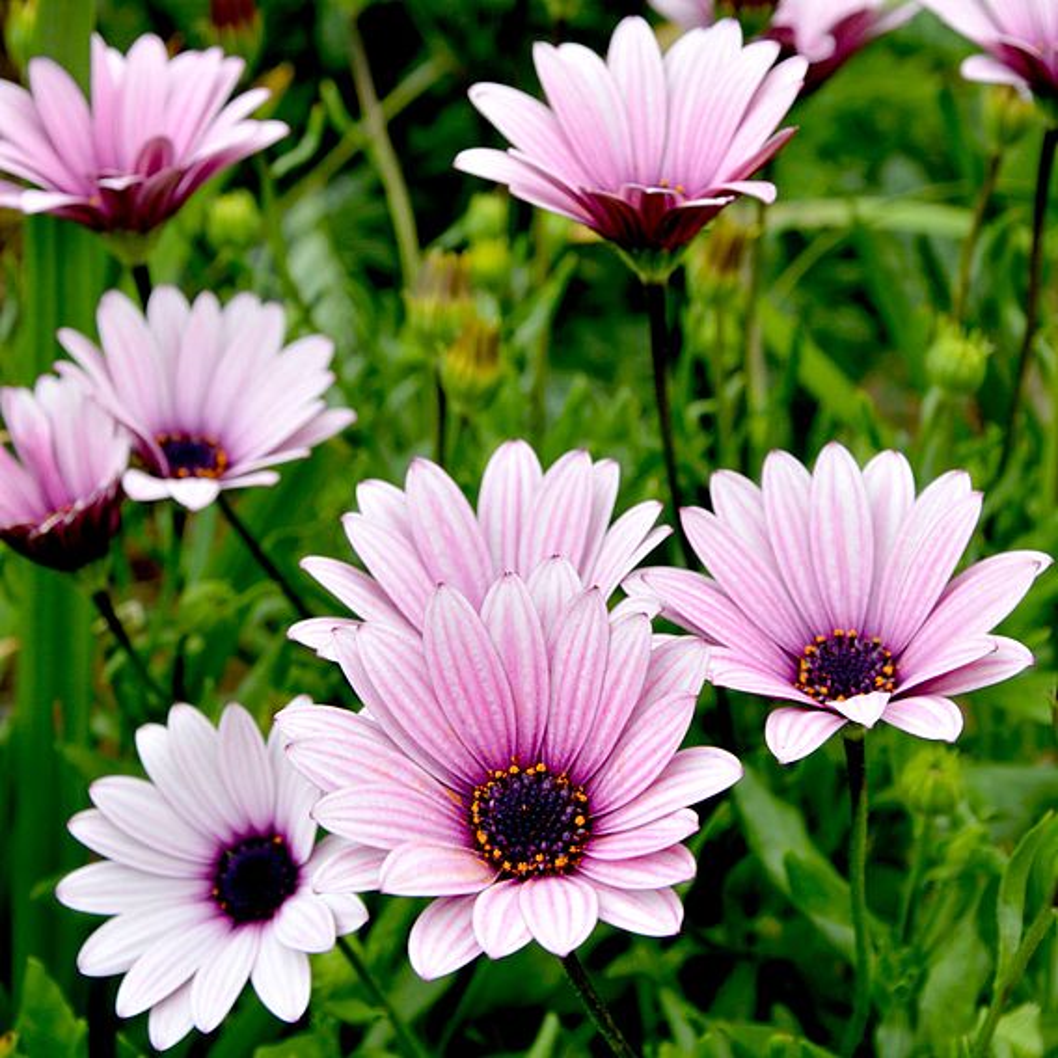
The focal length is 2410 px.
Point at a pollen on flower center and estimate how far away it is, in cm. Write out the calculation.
Pixel: (529, 822)
Edge pixels: (472, 803), (587, 839)
Size in pixels = √((587 − 472)² + (839 − 803)²) = 121 px
True size ≈ 1.7 cm
Depth = focal length × true size ÷ size in pixels = 2410 × 1.7 ÷ 121 = 33.9 cm
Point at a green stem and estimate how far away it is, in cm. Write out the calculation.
Pixel: (1034, 289)
Edge pixels: (1001, 475), (1057, 125)
Size in pixels = √((1057 − 1001)² + (475 − 125)²) = 354 px
True size ≈ 6.3 cm
Depth = focal length × true size ÷ size in pixels = 2410 × 6.3 ÷ 354 = 42.9 cm
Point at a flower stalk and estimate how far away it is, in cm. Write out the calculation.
Pixel: (857, 887)
Edge pixels: (857, 731), (857, 1047)
Size in pixels = 1047 − 731 = 316 px
True size ≈ 4.6 cm
Depth = focal length × true size ÷ size in pixels = 2410 × 4.6 ÷ 316 = 35.1 cm
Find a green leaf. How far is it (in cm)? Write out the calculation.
Pixel: (1019, 885)
Edge pixels: (997, 978), (1047, 813)
Size in pixels = √((1047 − 997)² + (978 − 813)²) = 172 px
True size ≈ 2.6 cm
Depth = focal length × true size ÷ size in pixels = 2410 × 2.6 ÷ 172 = 36.4 cm
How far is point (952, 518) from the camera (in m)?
0.345
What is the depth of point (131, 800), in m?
0.379
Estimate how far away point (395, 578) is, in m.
0.351
